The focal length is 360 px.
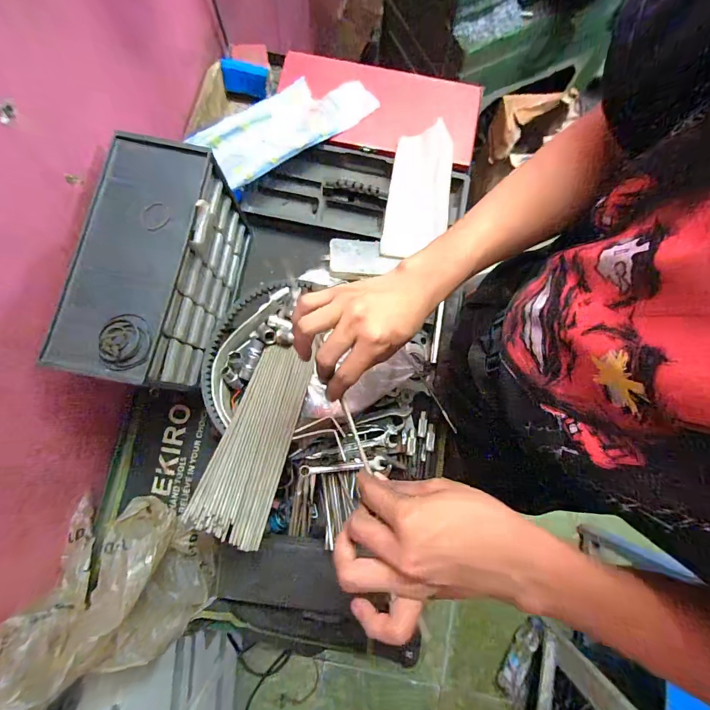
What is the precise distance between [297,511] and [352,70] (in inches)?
31.35

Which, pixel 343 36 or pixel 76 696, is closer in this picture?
pixel 76 696

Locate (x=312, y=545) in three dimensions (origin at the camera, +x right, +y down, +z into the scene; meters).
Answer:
(-0.062, 0.280, 0.527)

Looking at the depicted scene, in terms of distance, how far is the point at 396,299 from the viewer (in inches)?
13.47

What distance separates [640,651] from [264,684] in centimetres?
129.4

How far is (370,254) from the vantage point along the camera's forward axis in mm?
607

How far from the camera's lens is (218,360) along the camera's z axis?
544 millimetres

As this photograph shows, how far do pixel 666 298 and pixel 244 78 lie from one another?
744 millimetres

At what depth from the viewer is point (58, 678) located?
1.313 feet

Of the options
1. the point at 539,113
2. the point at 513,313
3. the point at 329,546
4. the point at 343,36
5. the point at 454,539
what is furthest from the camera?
the point at 343,36

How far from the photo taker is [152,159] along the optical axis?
0.438 m

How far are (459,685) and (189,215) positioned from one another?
1.592 metres

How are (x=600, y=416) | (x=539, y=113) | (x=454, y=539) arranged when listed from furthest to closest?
(x=539, y=113), (x=600, y=416), (x=454, y=539)

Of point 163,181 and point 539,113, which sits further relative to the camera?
point 539,113

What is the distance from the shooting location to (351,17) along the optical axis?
140.9cm

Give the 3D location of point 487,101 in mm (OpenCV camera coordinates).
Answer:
(427, -815, 1157)

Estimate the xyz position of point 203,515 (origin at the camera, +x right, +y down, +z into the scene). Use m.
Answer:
(-0.181, 0.191, 0.430)

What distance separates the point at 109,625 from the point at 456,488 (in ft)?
1.518

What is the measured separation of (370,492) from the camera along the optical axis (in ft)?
0.941

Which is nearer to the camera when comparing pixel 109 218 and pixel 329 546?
pixel 109 218

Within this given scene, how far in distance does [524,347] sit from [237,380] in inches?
15.78

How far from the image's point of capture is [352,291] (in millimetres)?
334

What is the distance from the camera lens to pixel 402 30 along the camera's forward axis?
1074mm
